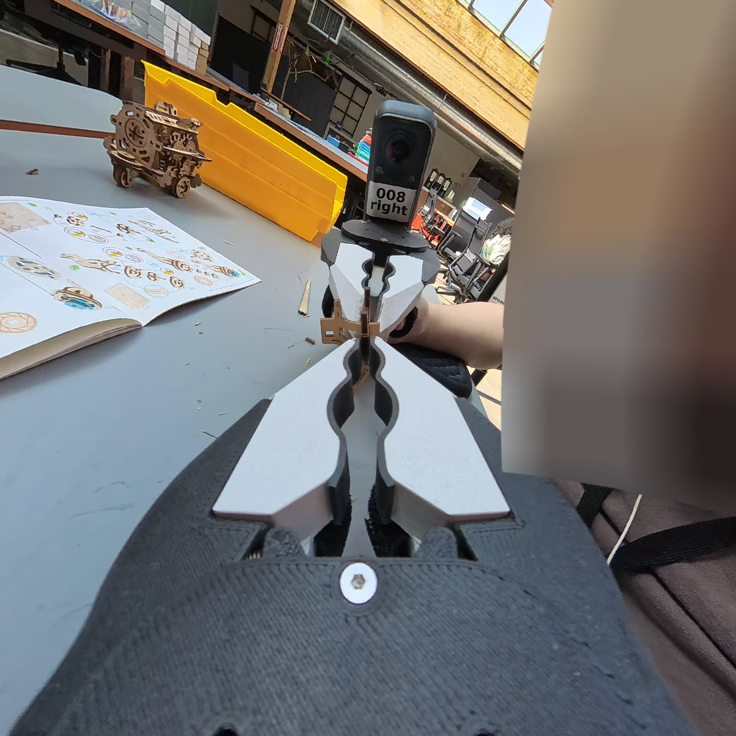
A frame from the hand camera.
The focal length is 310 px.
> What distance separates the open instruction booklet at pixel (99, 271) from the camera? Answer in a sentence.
The distance from the camera to the open instruction booklet at pixel (99, 271) comes out to 8.5 in.
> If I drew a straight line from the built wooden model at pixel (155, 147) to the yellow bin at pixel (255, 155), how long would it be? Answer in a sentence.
The distance separating the built wooden model at pixel (155, 147) and the yellow bin at pixel (255, 155) is roughly 6.1 in.
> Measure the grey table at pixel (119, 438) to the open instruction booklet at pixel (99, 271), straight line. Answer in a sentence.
The vector from the grey table at pixel (119, 438) to the open instruction booklet at pixel (99, 271) has a length of 5.5 in.
